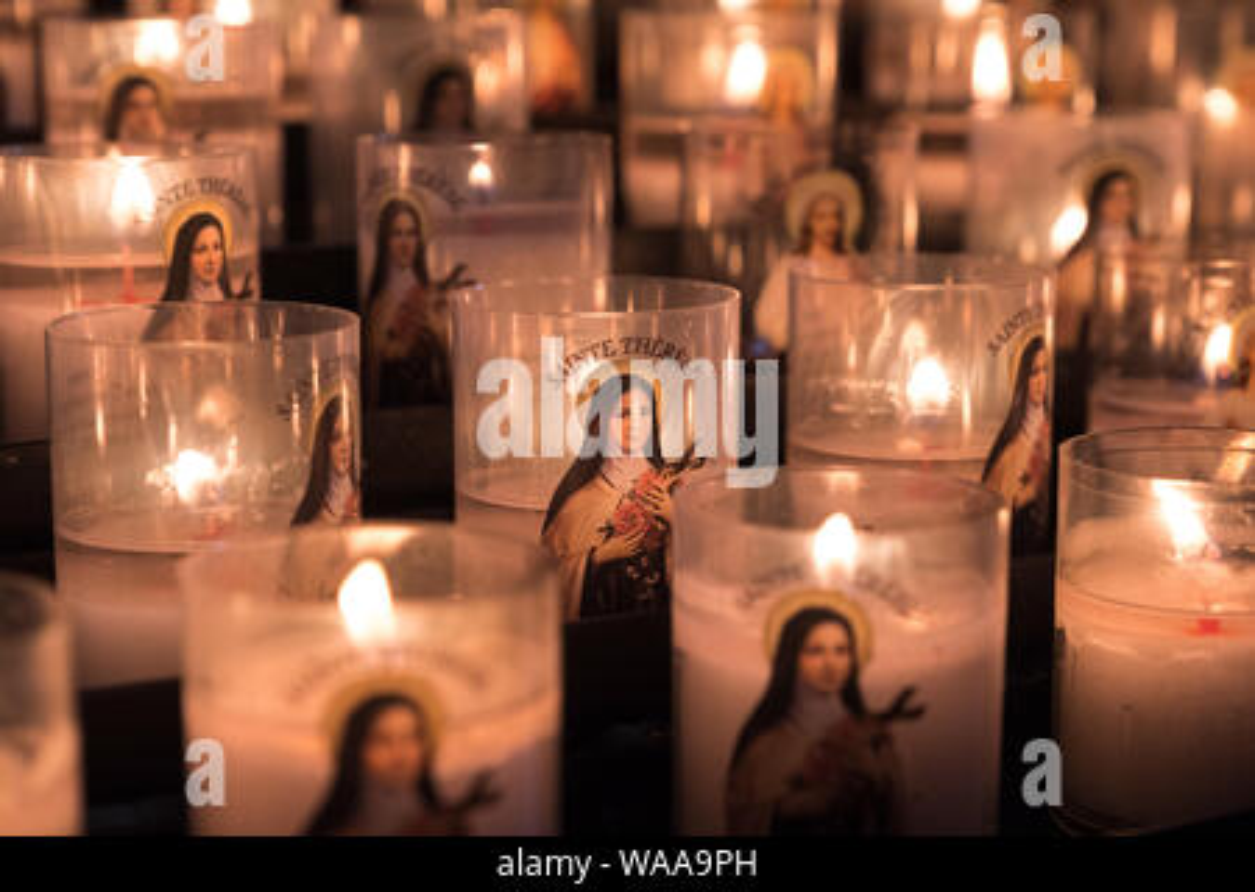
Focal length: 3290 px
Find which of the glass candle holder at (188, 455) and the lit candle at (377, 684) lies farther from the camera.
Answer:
The glass candle holder is more distant.
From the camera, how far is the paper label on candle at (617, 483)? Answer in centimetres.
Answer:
It's about 66 centimetres away.
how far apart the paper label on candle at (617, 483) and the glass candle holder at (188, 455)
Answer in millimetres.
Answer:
I get 86 millimetres.
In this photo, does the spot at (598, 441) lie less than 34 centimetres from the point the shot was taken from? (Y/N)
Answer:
N
